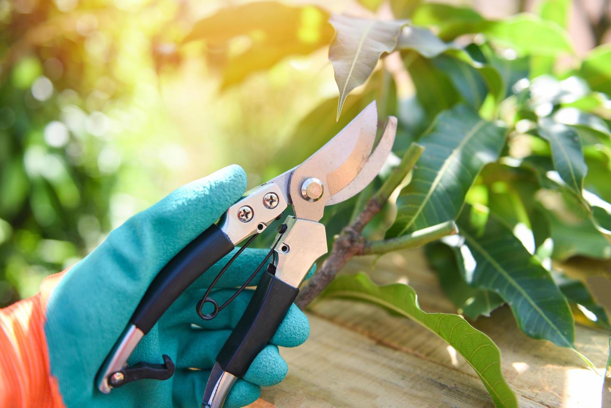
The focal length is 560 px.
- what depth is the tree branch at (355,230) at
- About 34.8 centimetres
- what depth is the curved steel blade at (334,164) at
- About 30.1 centimetres
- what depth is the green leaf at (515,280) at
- About 36.6 centimetres
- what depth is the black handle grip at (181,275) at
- About 26.7 centimetres
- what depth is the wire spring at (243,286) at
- About 30.3 centimetres
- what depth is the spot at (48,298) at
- About 26.9 centimetres
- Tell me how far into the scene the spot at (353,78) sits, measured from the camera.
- About 31.5 centimetres
